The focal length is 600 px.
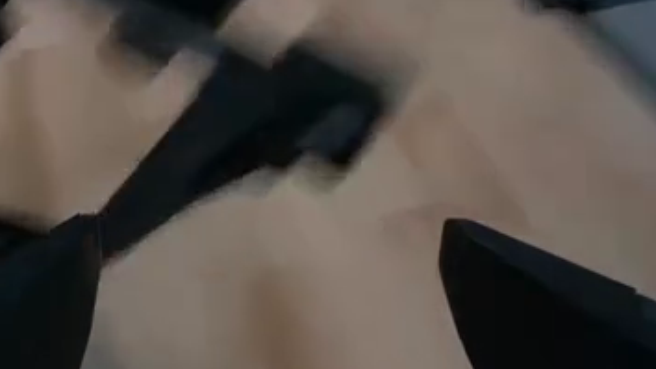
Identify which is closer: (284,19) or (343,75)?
(343,75)

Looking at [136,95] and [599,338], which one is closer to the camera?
[599,338]

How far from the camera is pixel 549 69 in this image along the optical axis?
51.4 cm

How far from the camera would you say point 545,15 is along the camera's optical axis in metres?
0.559

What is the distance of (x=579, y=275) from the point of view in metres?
0.091

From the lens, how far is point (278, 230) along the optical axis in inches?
15.46

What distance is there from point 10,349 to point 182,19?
5.75 inches

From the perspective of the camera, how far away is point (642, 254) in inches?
16.15

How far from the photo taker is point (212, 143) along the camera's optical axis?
16.8 cm

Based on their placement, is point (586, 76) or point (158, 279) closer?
point (158, 279)

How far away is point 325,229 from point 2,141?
0.809 feet

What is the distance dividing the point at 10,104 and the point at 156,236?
17.9cm

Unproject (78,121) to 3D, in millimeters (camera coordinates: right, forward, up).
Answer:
(-190, 433, 48)

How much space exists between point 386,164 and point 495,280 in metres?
0.337

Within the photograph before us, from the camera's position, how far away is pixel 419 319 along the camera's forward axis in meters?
0.366

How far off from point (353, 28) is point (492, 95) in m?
0.129

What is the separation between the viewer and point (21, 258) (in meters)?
0.077

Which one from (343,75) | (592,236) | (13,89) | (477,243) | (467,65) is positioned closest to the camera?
(477,243)

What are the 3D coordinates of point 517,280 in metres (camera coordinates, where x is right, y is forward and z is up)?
(0.027, 0.095, -0.014)

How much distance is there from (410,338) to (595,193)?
0.573 feet

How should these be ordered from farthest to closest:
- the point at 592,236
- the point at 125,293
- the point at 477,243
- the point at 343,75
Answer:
the point at 592,236 → the point at 125,293 → the point at 343,75 → the point at 477,243

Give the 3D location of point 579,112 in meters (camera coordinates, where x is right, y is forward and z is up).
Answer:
(0.187, 0.485, 0.056)

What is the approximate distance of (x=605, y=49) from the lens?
1.751 ft
